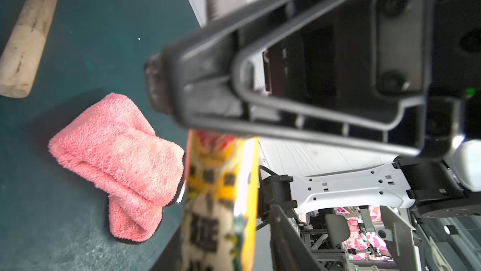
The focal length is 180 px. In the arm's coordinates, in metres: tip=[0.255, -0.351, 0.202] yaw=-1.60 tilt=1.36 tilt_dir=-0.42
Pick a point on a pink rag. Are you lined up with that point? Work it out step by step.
Pink rag: pixel (109, 146)
Spot straight below the gripper: (60, 242)
Gap right in the image ≈ -0.017 m (measured in the arm's xy plane; from this camera angle, the point appears right of the landing spot)
Gap up in the image ≈ 0.069 m
Image right, in the arm's axes = (cos(yaw), sin(yaw)) = (cos(-1.60), sin(-1.60)) = (-0.029, -1.000)
Image up, in the arm's axes = (-sin(yaw), cos(yaw)) = (1.000, -0.029)
Move = gap right * image right + gap up * image up = -0.017 * (-0.029, -1.000) + 0.069 * (1.000, -0.029) = (0.069, 0.015) m
Target = tip + move = (0.255, -0.351) + (0.069, 0.015) = (0.324, -0.336) m
Distance to move = sqrt(0.069^2 + 0.015^2) = 0.071 m
Lined up (within 0.02 m)? 0.071 >= 0.02, so no
